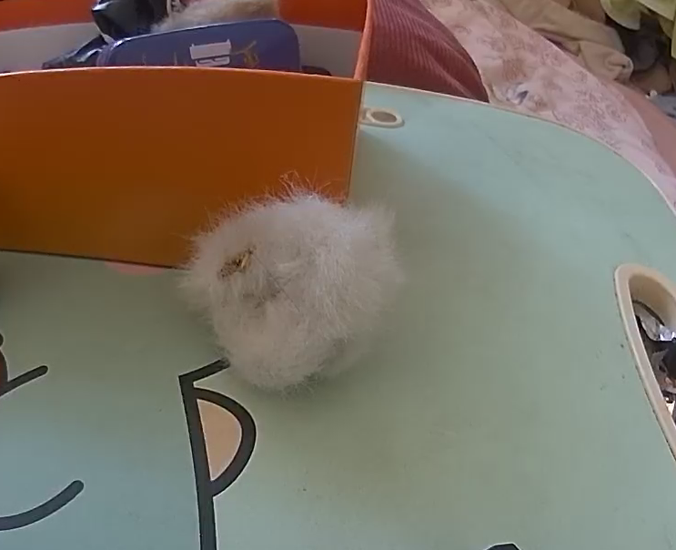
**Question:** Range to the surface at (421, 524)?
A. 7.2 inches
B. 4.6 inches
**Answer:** B. 4.6 inches

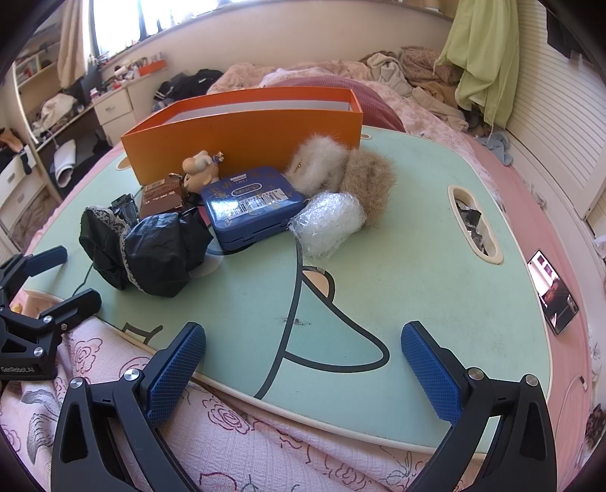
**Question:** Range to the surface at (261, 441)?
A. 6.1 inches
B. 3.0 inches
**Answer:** B. 3.0 inches

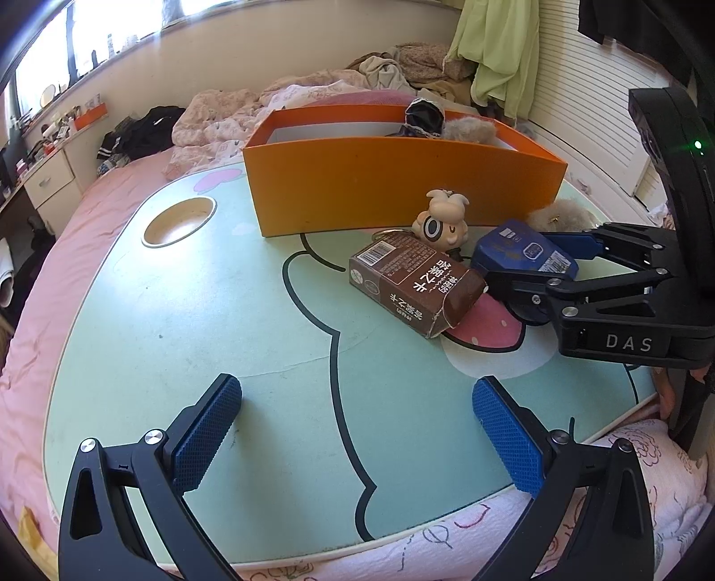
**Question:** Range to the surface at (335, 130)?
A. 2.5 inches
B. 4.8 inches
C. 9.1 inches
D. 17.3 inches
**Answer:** C. 9.1 inches

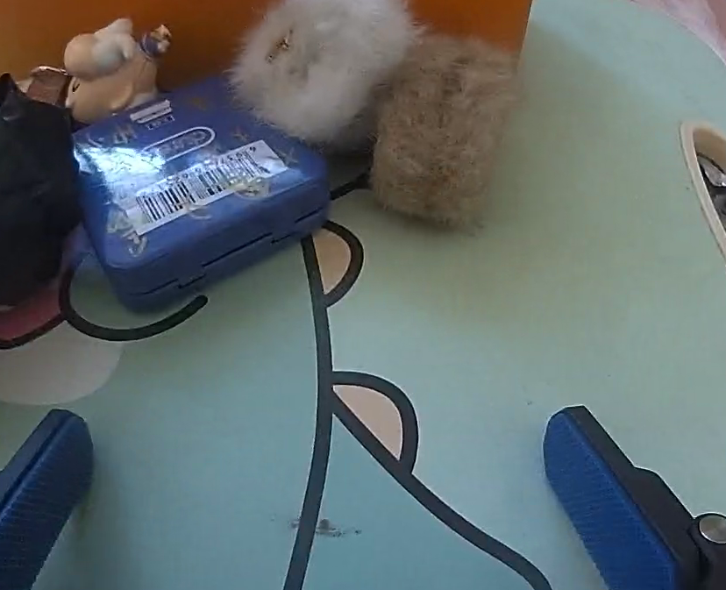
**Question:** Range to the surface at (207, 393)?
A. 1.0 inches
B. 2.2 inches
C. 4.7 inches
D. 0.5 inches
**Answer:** C. 4.7 inches

